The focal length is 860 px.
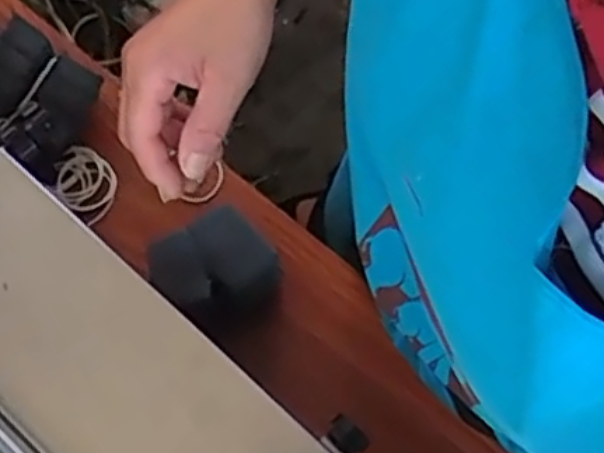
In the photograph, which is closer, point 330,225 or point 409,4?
point 409,4

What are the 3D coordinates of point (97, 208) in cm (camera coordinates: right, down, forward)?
(-16.3, -1.5, 68.2)

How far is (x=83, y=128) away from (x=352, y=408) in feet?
0.985

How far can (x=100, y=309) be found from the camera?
0.508m

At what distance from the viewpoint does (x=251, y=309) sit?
25.00 inches

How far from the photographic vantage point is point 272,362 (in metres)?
0.633

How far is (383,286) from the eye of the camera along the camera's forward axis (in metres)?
0.429

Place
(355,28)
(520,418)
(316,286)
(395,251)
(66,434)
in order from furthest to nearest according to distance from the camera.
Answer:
(316,286) > (66,434) > (395,251) > (355,28) > (520,418)

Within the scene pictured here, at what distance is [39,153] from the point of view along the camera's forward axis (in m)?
0.659

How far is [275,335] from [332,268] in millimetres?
69

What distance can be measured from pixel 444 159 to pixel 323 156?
1176 millimetres

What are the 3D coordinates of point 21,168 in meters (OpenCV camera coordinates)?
(-0.164, -0.034, 0.500)

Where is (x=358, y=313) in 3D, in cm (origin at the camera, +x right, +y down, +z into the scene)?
(4.3, 6.7, 65.5)

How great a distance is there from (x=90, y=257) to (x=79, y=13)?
1.020m

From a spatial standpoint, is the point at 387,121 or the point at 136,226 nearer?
the point at 387,121

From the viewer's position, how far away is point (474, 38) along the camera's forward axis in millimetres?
276

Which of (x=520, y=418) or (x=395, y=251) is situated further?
(x=395, y=251)

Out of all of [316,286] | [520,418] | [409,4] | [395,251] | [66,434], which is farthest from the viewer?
[316,286]

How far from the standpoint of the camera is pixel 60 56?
26.62 inches

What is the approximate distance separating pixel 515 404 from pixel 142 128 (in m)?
0.258

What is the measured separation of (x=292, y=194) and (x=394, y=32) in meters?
1.129

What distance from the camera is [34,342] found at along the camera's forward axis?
0.488 m

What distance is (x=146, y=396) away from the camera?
522 mm
